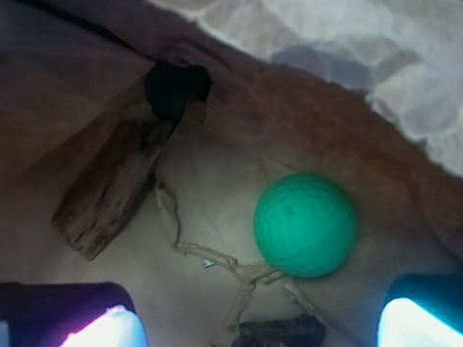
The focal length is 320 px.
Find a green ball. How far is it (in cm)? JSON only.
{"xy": [304, 216], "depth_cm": 11.8}
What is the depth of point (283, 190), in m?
0.125
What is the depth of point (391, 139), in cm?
12.5
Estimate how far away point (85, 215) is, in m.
0.126
